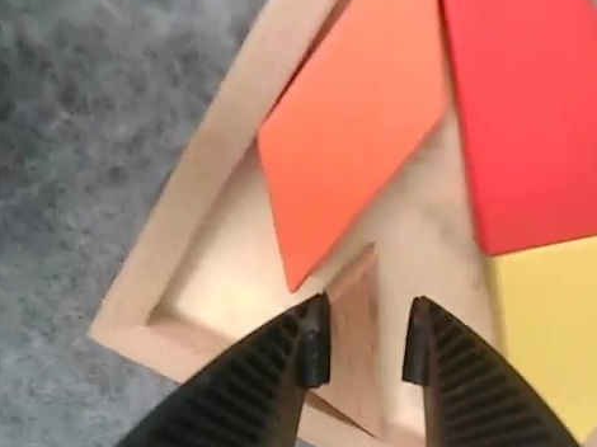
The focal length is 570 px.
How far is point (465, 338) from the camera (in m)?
0.110
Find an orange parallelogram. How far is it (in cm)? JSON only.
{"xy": [356, 135], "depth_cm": 10.8}
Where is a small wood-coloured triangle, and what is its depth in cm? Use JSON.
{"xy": [353, 357], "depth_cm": 12.7}
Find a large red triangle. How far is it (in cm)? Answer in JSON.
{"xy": [565, 111], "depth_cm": 10.6}
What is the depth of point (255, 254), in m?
0.124
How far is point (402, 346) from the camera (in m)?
0.134
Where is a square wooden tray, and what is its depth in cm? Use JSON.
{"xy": [198, 198], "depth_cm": 11.4}
